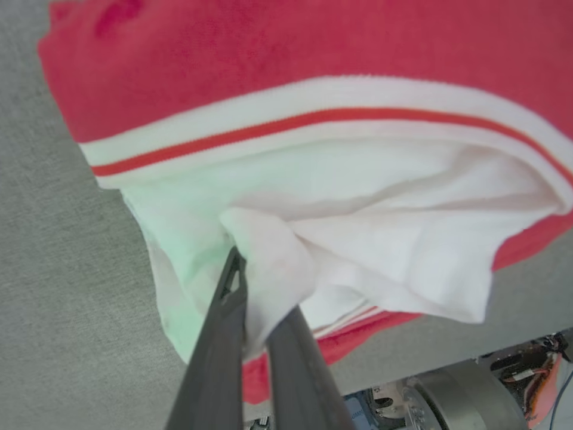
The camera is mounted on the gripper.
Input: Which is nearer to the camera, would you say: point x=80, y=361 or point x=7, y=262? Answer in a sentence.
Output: Measured from the camera, the closer of point x=80, y=361 and point x=7, y=262 is point x=7, y=262.
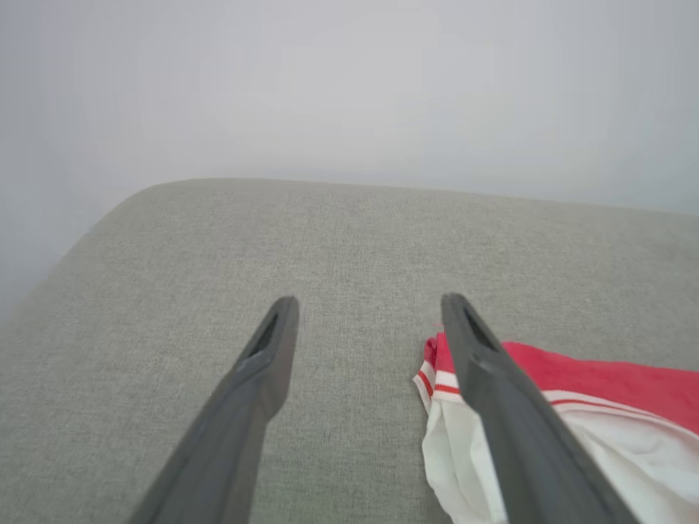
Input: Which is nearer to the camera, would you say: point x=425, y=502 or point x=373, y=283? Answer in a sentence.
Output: Measured from the camera, the closer of point x=425, y=502 and point x=373, y=283 is point x=425, y=502.
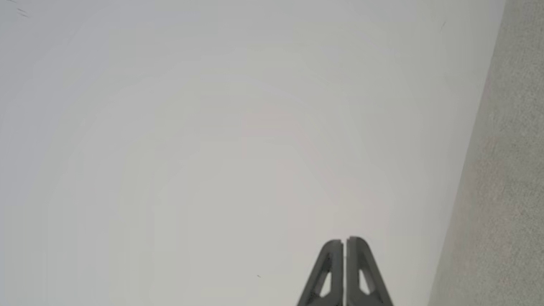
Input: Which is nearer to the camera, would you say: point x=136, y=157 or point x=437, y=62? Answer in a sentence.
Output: Measured from the camera, the closer of point x=136, y=157 and point x=437, y=62 is point x=437, y=62.
